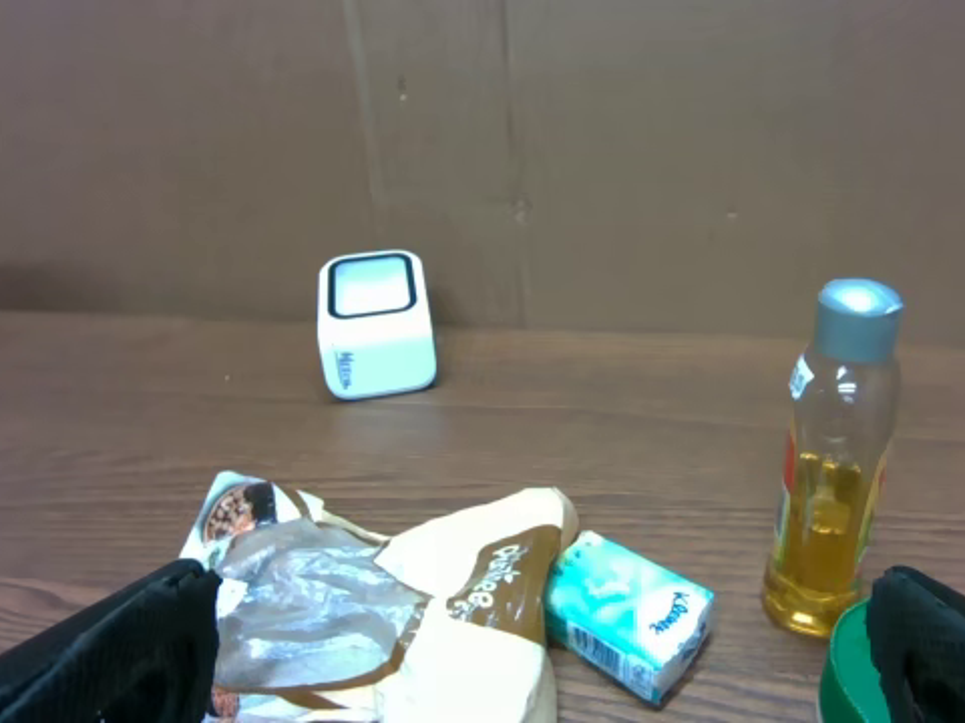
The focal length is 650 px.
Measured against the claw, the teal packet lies right.
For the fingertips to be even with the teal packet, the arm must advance 14.7 cm.
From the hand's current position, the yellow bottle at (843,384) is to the right.
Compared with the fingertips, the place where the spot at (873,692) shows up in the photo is lower.
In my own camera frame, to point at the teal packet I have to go down.
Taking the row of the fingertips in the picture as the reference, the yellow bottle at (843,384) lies above it.
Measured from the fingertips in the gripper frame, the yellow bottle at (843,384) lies 11.3 cm to the right, 4.7 cm down and 16.2 cm forward.
